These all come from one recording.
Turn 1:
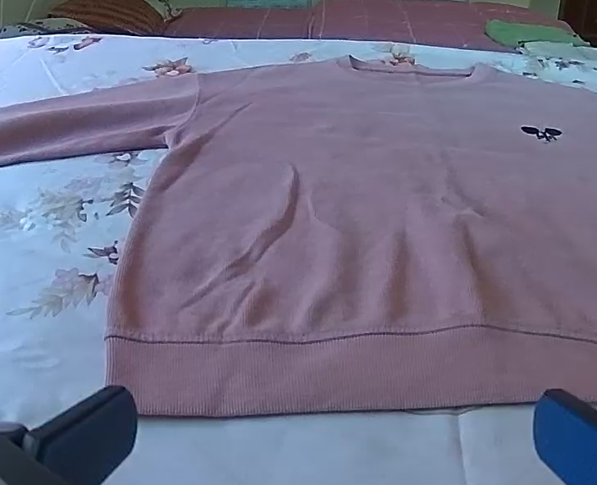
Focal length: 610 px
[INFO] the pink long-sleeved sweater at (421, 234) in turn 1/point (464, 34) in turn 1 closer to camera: the pink long-sleeved sweater at (421, 234) in turn 1
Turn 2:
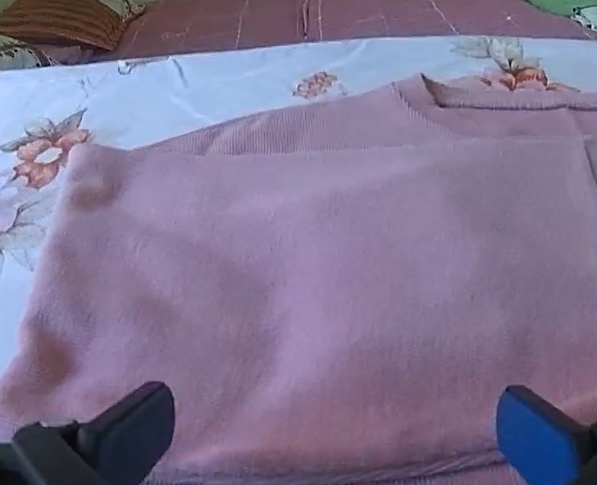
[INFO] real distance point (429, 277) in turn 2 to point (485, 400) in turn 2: 2 in
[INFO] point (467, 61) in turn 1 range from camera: 31 in
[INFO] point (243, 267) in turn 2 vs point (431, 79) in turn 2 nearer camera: point (243, 267) in turn 2
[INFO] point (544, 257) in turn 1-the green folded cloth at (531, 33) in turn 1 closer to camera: point (544, 257) in turn 1
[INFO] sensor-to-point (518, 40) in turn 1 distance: 68 in
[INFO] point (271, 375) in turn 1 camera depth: 13 in
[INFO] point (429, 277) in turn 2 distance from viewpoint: 9 in
